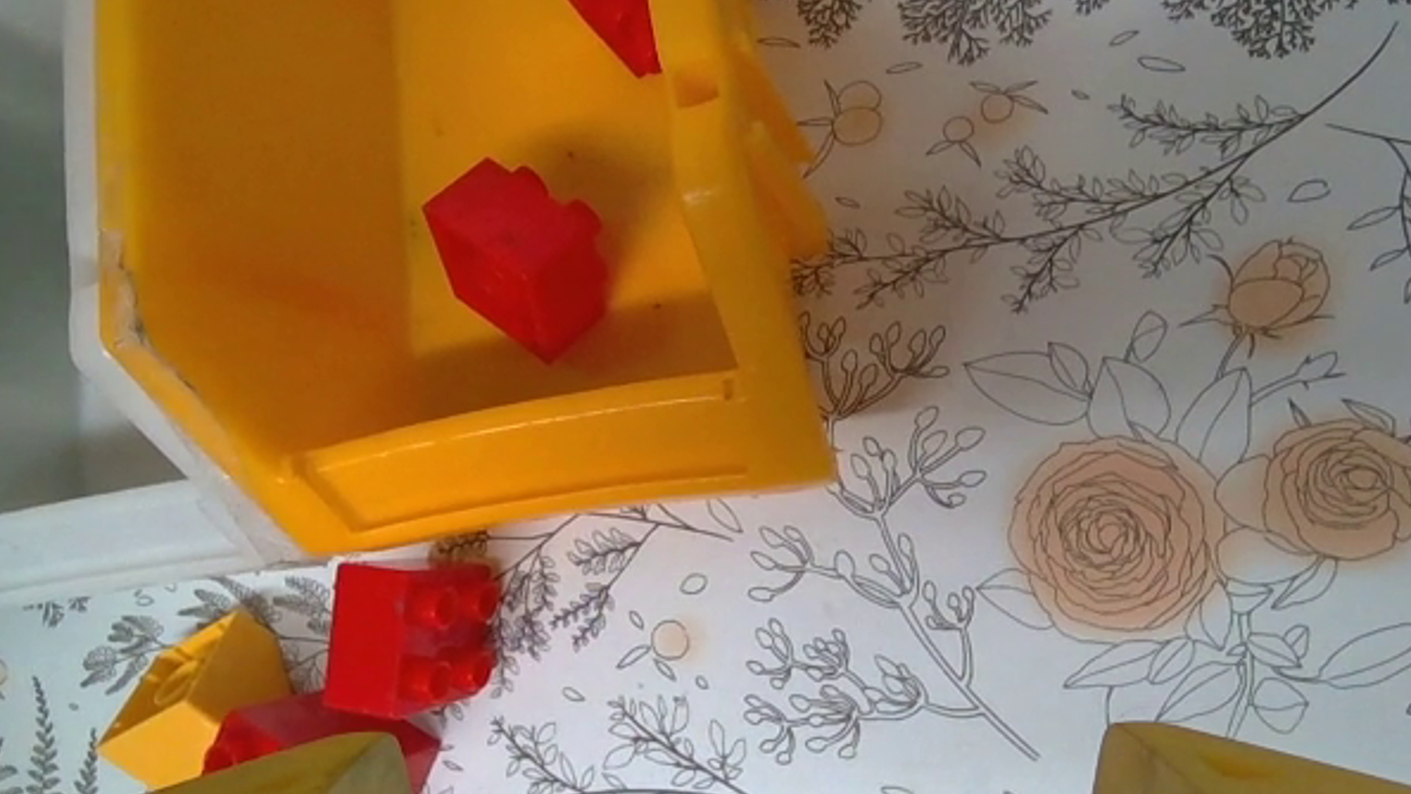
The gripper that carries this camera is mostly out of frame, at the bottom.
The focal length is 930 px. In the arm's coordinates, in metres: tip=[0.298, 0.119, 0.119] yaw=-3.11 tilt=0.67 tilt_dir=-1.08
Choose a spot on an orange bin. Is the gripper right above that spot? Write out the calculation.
Orange bin: at (336, 27)
Where the gripper would land: (918, 661)
Offset right in the picture ~ -0.130 m
Offset up in the picture ~ 0.152 m
Picture right, in the arm's axes = (cos(yaw), sin(yaw)) = (cos(-3.11), sin(-3.11)) = (-1.000, -0.032)
Picture up, in the arm's axes = (-sin(yaw), cos(yaw)) = (0.032, -1.000)
Move = offset right * picture right + offset up * picture up = -0.130 * (-1.000, -0.032) + 0.152 * (0.032, -1.000) = (0.135, -0.148) m
Goal = tip + move = (0.298, 0.119) + (0.135, -0.148) = (0.433, -0.029) m
Distance to move = sqrt(0.135**2 + (-0.148)**2) = 0.200 m
Lined up (within 0.02 m)? 0.200 >= 0.02, so no
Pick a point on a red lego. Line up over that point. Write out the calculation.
Red lego: at (521, 257)
Where the gripper would land: (918, 661)
Offset right in the picture ~ -0.070 m
Offset up in the picture ~ 0.082 m
Picture right, in the arm's axes = (cos(yaw), sin(yaw)) = (cos(-3.11), sin(-3.11)) = (-1.000, -0.032)
Picture up, in the arm's axes = (-sin(yaw), cos(yaw)) = (0.032, -1.000)
Move = offset right * picture right + offset up * picture up = -0.070 * (-1.000, -0.032) + 0.082 * (0.032, -1.000) = (0.073, -0.080) m
Goal = tip + move = (0.298, 0.119) + (0.073, -0.080) = (0.371, 0.039) m
Distance to move = sqrt(0.073**2 + (-0.080)**2) = 0.108 m
Lined up already (within 0.02 m)? 0.108 >= 0.02, so no
